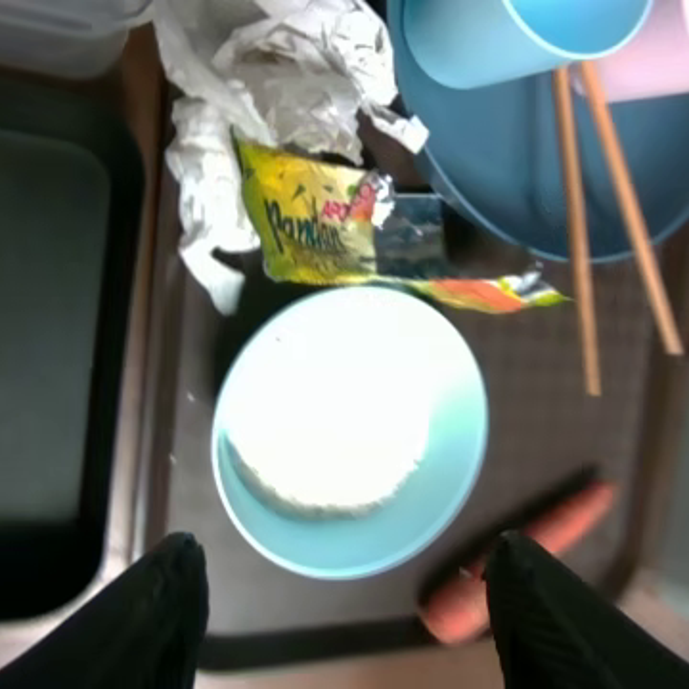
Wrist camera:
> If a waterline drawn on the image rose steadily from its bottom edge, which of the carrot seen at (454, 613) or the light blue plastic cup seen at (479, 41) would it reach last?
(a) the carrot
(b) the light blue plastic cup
b
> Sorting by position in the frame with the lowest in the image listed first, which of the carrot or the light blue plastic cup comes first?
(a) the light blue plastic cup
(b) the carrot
b
